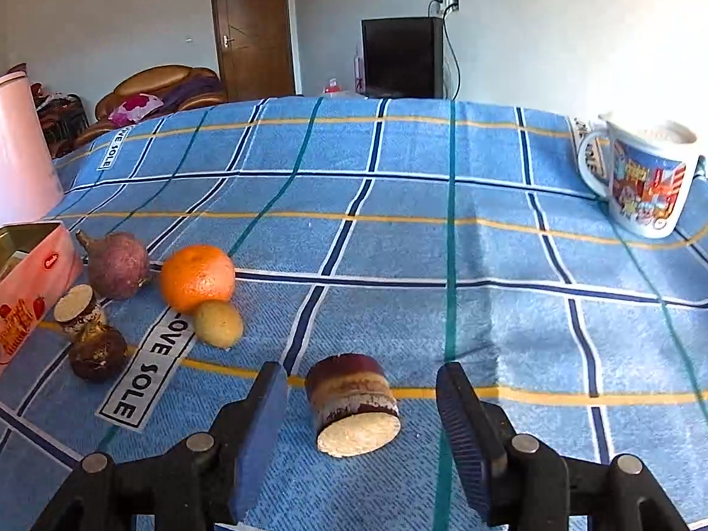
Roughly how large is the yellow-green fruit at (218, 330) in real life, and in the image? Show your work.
Physical size: about 2.4 cm
Endpoints: (218, 300), (218, 347)
Size in the image = 347 - 300 = 47 px
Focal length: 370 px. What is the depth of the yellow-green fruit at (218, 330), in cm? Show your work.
Depth = focal length * physical size / size in the image = 370 * 2.4 / 47 = 18.9 cm
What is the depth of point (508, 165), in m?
0.339
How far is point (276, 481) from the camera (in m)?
0.131
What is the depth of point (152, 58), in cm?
311.1
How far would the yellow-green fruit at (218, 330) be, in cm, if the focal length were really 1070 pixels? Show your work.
Depth = focal length * physical size / size in the image = 1070 * 2.4 / 47 = 54.6 cm
